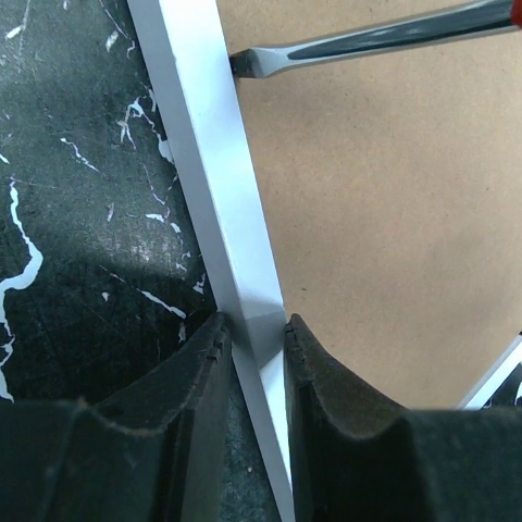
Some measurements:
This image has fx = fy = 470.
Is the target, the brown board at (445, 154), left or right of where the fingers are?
right
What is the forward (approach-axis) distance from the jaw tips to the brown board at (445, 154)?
8.3 centimeters
